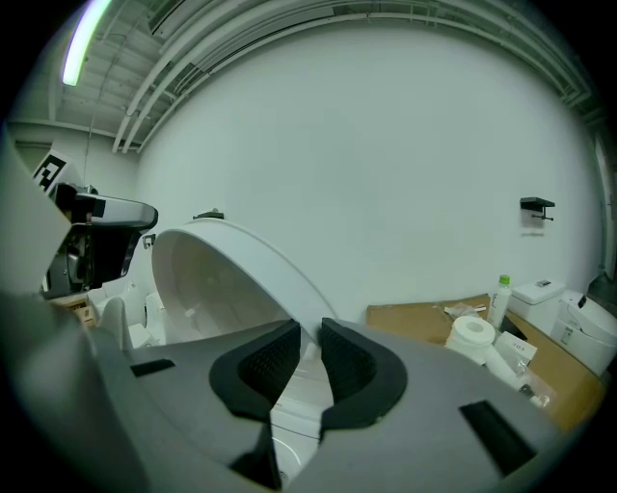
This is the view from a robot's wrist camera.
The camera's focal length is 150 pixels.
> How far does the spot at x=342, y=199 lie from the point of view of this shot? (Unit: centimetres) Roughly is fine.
Around 54 centimetres.
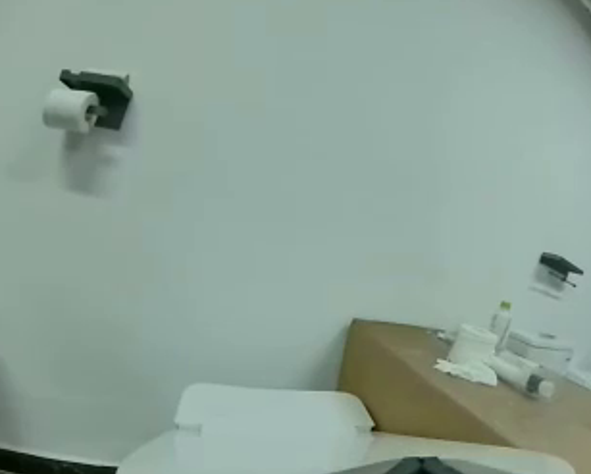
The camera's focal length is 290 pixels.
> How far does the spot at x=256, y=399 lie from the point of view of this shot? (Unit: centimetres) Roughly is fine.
Around 58 centimetres.
